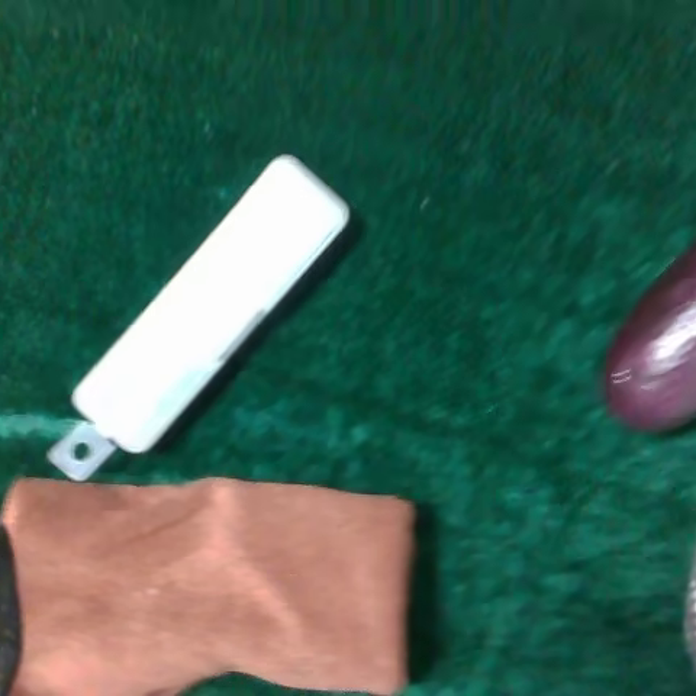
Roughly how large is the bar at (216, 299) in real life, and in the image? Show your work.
True span ~ 14.9 cm
Edge pixels: (66, 473), (321, 179)
Apparent span = sqrt((321 - 66)**2 + (473 - 179)**2) = 389 px
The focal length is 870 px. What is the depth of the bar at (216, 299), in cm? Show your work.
Depth = focal length * true span / apparent span = 870 * 14.9 / 389 = 33.3 cm
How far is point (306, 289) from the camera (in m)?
0.346
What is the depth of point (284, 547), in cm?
32.6
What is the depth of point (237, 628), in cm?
32.7
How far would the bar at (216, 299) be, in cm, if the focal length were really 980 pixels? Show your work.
Depth = focal length * true span / apparent span = 980 * 14.9 / 389 = 37.5 cm
